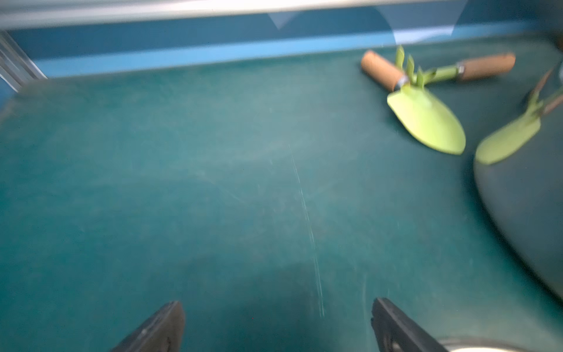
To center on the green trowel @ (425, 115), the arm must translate right.
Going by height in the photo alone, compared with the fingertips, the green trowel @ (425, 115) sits higher.
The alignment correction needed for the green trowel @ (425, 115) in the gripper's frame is 17.1 centimeters right and 5.0 centimeters up.
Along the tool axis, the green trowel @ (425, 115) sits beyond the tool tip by 17.6 centimeters.
